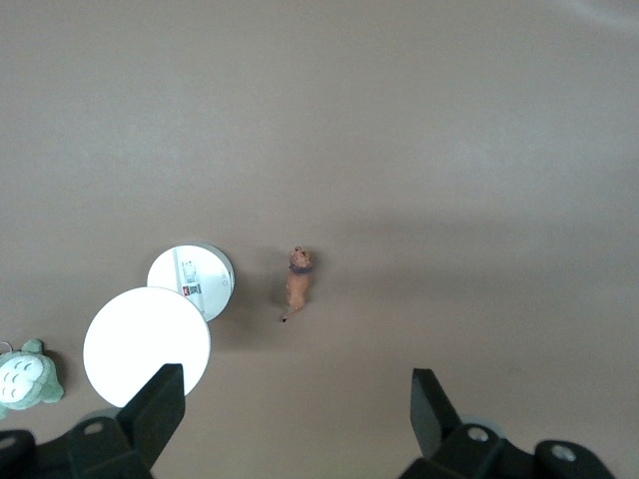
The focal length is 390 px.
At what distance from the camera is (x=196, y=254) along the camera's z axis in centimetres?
55.3

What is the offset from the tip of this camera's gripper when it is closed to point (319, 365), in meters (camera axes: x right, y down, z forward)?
(0.006, 0.135, 0.460)

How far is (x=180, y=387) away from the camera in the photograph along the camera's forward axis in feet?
0.489

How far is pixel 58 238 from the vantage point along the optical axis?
21.94 inches

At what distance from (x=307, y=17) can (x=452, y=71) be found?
22.5 centimetres

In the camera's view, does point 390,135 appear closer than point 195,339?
No

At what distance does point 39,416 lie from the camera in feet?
1.963

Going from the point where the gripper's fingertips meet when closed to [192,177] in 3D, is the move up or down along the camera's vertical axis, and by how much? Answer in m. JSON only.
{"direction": "up", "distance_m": 0.159}

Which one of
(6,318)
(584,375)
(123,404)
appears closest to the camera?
(123,404)

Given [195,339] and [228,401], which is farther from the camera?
[228,401]

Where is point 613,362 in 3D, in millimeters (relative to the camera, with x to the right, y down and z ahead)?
(510, 209, 672)

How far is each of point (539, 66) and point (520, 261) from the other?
30.1 cm

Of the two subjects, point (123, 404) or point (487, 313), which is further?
point (487, 313)

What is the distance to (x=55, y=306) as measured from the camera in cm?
57.3

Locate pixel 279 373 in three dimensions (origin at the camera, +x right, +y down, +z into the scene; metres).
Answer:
(-0.070, 0.209, 0.621)

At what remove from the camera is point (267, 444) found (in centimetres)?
63.9

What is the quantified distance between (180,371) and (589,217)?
690 millimetres

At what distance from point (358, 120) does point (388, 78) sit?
0.074 meters

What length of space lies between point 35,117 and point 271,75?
330 mm

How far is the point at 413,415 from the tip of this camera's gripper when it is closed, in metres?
0.048

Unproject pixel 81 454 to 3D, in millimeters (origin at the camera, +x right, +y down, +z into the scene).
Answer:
(-59, 51, 93)

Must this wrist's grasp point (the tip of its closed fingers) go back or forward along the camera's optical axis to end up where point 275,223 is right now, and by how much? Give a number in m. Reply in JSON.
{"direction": "forward", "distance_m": 0.418}

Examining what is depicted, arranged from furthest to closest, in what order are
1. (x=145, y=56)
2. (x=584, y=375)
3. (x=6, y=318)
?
(x=584, y=375), (x=6, y=318), (x=145, y=56)

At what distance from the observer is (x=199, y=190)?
1.852 feet

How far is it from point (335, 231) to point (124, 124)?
338 mm

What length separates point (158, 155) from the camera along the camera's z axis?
1.809 feet

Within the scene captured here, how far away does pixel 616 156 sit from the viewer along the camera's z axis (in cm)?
61.2
